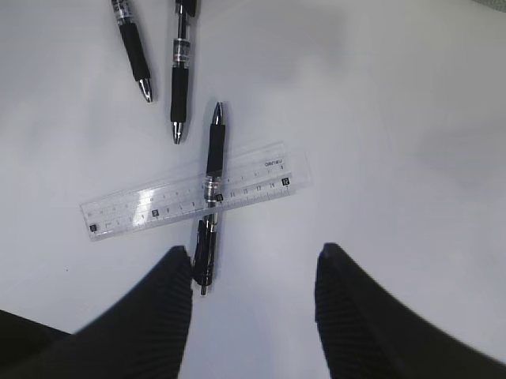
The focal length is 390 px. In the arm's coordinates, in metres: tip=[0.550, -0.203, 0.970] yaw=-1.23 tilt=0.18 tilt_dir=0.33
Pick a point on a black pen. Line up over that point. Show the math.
Black pen: at (123, 15)
Going straight down, the gripper lands at: (245, 151)
Error right in the picture ~ -0.083 m
Error up in the picture ~ 0.094 m
Picture right, in the arm's axes = (cos(yaw), sin(yaw)) = (cos(-1.23), sin(-1.23)) = (0.334, -0.942)
Picture up, in the arm's axes = (-sin(yaw), cos(yaw)) = (0.942, 0.334)
Move = error right * picture right + error up * picture up = -0.083 * (0.334, -0.942) + 0.094 * (0.942, 0.334) = (0.061, 0.110) m
New position = tip + move = (0.550, -0.203) + (0.061, 0.110) = (0.611, -0.093) m
Length of the move = sqrt(0.061**2 + 0.110**2) = 0.126 m
Lined up already (within 0.02 m)? 0.126 >= 0.02, so no
